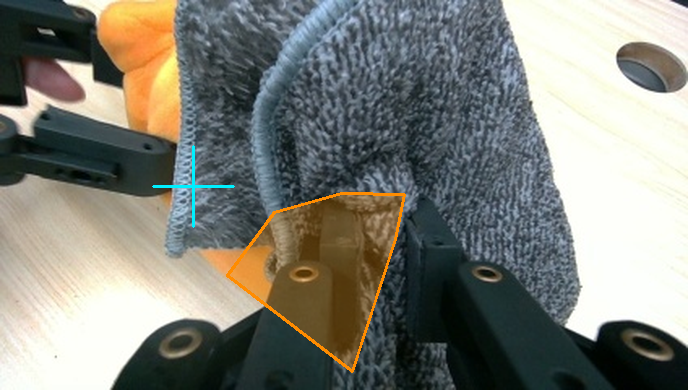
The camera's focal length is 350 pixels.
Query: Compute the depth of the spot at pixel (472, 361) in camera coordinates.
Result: 6.4 cm
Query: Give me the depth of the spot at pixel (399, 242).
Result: 8.4 cm
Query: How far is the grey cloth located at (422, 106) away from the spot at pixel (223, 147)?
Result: 5.3 cm
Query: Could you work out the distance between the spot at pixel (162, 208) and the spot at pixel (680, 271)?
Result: 29.7 cm
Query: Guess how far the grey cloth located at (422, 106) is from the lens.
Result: 8.6 cm
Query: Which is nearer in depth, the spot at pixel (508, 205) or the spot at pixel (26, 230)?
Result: the spot at pixel (508, 205)
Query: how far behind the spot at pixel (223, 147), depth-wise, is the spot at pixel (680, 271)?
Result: 10.2 cm
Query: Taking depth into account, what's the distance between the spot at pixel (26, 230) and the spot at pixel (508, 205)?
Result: 24.8 cm
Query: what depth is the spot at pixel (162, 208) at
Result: 20.6 cm
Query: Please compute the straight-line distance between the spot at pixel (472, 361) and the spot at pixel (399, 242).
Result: 3.0 cm
